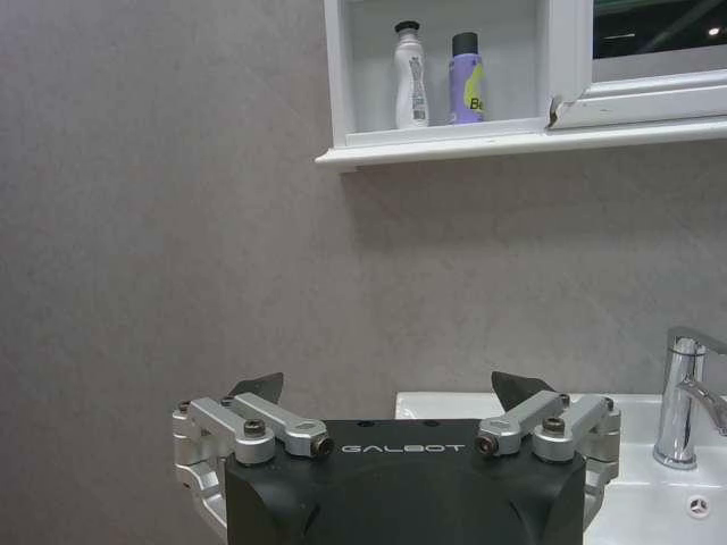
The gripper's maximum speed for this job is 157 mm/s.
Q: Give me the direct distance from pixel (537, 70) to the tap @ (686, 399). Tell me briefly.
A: It comes to 48.1 centimeters.
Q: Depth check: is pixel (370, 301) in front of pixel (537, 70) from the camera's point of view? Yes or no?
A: no
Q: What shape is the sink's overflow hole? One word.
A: Round
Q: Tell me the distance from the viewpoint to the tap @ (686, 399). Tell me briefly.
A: The depth is 57.4 centimeters.
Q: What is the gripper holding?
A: The gripper is not holding anything.
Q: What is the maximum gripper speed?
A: 157 mm/s
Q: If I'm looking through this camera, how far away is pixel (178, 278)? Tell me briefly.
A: I'd estimate 78.3 centimeters.
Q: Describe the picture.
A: A black and silver robot gripper points toward a grey wall, with a white cabinet holding two bottles above and a white sink with a chrome faucet at the lower right.
